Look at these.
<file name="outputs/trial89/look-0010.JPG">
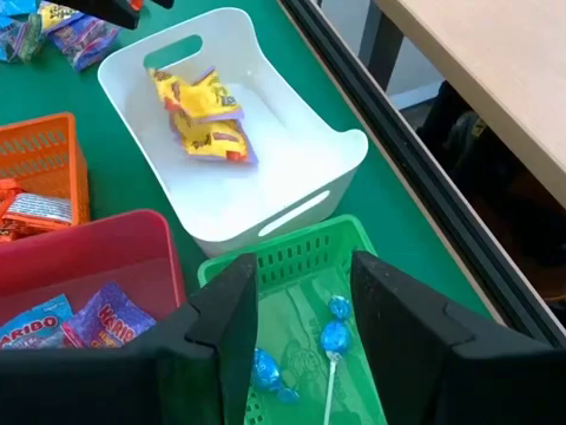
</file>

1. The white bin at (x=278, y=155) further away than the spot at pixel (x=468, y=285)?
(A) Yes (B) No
(A)
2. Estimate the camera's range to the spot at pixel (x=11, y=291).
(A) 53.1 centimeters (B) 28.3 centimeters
(B)
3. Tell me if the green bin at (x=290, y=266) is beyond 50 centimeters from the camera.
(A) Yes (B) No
(B)
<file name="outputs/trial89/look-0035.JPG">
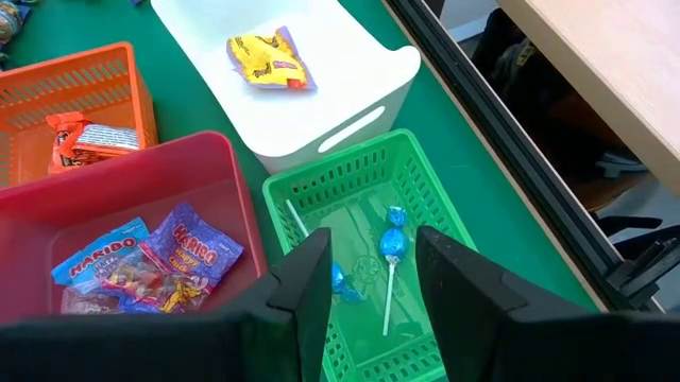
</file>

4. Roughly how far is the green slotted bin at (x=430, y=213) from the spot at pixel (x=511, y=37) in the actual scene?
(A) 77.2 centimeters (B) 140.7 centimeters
(A)
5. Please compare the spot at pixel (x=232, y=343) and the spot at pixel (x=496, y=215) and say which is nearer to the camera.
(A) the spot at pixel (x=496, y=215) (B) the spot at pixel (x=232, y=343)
(B)
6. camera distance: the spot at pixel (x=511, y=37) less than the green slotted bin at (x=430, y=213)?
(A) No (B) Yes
(A)
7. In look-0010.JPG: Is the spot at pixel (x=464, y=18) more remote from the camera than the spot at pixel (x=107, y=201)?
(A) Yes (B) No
(A)
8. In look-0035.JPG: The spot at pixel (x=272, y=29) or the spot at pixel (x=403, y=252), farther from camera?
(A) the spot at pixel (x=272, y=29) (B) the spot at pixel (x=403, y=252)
(A)
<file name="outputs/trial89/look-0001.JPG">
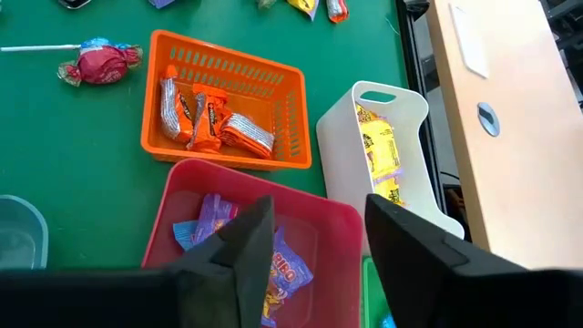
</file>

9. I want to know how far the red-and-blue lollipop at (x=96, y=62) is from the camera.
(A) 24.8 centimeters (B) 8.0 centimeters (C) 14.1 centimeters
(A)
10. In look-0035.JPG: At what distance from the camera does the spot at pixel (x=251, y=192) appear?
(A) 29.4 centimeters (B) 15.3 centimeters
(A)
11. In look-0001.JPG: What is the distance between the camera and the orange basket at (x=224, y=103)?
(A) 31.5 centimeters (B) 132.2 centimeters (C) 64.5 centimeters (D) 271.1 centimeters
(A)
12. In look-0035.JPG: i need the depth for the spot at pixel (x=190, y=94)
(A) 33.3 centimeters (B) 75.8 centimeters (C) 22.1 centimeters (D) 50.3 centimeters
(A)
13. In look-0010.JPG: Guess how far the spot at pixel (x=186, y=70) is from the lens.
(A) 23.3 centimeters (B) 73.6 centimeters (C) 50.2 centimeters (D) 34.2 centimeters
(D)
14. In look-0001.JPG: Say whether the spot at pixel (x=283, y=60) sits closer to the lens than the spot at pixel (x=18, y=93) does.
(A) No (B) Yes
(A)
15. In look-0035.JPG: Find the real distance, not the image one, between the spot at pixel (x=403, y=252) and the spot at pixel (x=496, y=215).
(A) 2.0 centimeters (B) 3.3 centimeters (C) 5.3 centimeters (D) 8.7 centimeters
(D)
